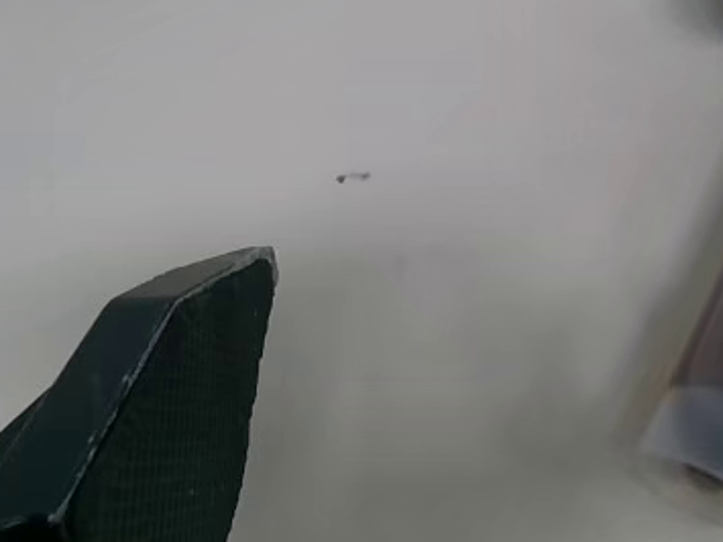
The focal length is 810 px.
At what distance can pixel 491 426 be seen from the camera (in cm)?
17.3

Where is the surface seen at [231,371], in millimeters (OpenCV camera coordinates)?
(-14, 11, 90)

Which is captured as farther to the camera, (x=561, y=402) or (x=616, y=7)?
(x=616, y=7)

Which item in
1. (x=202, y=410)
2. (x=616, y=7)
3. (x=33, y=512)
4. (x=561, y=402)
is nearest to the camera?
(x=33, y=512)

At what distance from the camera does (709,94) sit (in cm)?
21.5

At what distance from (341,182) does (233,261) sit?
0.442ft

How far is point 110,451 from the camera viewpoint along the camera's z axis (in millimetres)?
66

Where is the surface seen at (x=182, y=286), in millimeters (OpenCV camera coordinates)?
(-17, 1, 84)

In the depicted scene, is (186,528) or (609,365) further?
(609,365)

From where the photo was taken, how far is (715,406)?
144 mm

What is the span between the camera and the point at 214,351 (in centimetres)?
8.6

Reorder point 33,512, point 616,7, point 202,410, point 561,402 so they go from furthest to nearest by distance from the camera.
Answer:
point 616,7 → point 561,402 → point 202,410 → point 33,512

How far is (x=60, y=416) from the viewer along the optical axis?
0.221 ft

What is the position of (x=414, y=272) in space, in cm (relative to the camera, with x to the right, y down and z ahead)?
(1.3, 0.0, 20.1)

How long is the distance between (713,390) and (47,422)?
0.391 ft

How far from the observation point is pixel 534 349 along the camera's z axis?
18.0cm

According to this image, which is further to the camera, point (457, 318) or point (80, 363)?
point (457, 318)

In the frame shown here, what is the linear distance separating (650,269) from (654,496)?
5.4 cm

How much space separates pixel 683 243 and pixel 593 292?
0.026 m

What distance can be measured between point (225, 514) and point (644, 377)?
0.368ft

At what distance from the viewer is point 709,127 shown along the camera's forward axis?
0.208 metres

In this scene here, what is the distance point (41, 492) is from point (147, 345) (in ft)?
0.049

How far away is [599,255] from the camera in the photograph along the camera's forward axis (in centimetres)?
19.0
